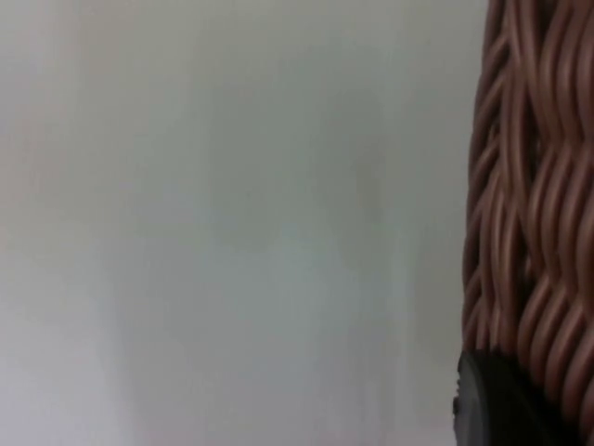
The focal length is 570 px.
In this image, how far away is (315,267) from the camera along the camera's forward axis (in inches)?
8.48

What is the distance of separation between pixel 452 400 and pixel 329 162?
0.403ft

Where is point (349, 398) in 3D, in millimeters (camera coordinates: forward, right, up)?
(232, 20, -67)

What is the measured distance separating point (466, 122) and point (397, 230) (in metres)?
0.052

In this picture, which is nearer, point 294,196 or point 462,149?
point 294,196

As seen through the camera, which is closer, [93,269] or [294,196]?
[93,269]

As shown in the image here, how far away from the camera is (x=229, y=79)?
0.623 feet

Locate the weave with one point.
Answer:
(535, 185)

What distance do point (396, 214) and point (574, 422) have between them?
0.125 metres

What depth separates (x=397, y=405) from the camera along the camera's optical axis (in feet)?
0.797

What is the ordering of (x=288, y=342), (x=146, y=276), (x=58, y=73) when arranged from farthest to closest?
(x=288, y=342), (x=146, y=276), (x=58, y=73)

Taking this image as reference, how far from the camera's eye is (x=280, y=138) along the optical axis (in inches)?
7.91

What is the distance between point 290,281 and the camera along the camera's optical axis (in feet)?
0.696

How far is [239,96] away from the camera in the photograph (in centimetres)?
19.2

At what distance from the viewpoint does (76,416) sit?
0.190 metres

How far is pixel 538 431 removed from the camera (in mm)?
110

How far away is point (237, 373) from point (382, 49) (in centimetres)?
13.1

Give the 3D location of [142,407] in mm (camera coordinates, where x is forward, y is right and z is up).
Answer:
(198, -55, -60)
